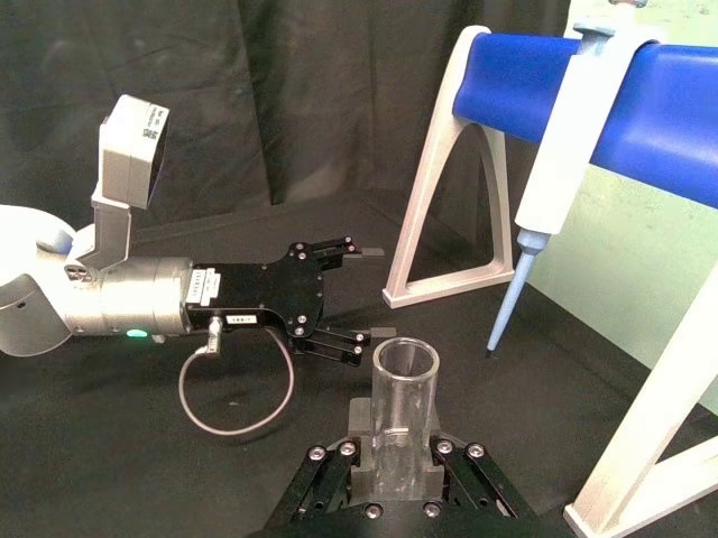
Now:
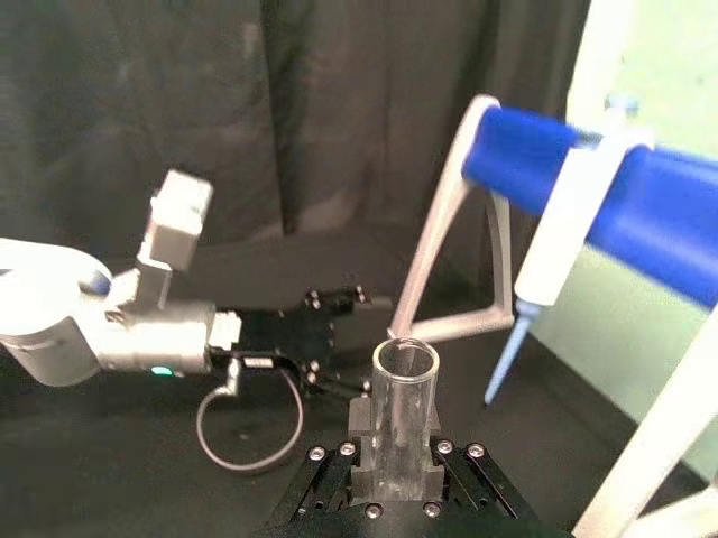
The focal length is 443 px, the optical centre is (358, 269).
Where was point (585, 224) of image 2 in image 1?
[589, 143]
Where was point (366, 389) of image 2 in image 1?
[359, 344]
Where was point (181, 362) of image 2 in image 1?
[156, 322]
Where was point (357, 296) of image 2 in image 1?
[346, 247]
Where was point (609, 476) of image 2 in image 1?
[627, 414]
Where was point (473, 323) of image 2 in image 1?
[472, 279]
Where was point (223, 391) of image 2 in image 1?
[204, 351]
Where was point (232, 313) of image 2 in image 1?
[211, 269]
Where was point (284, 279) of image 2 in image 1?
[273, 247]
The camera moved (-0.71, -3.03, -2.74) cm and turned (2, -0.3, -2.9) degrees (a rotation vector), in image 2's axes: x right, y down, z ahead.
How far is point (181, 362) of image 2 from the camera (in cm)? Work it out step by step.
Match in image 1: (156, 322)
Lens distortion: small
Corrected for the turn = (156, 322) rotated by (-2, 0.3, 2.9) degrees = (155, 327)
Disparity in y = 327 - 362 = -35 px
Pixels from centre = 327 - 269 = 58 px
Depth = (focal length * move down - pixels from centre * move ahead) / disparity = (443 * (-3.03) - 58 * (-2.74)) / (-35) = (-1342.29 - (-158.92)) / (-35) = -1183.37 / (-35) = 33.8 cm
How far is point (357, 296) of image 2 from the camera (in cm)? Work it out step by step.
Match in image 1: (346, 247)
Lens distortion: small
Corrected for the turn = (346, 247) rotated by (-2, 0.3, 2.9) degrees = (349, 262)
Disparity in y = 262 - 296 = -34 px
Pixels from centre = 262 - 269 = -7 px
Depth = (focal length * move down - pixels from centre * move ahead) / disparity = (443 * (-3.03) - (-7) * (-2.74)) / (-34) = (-1342.29 - 19.18) / (-34) = -1361.47 / (-34) = 40.0 cm
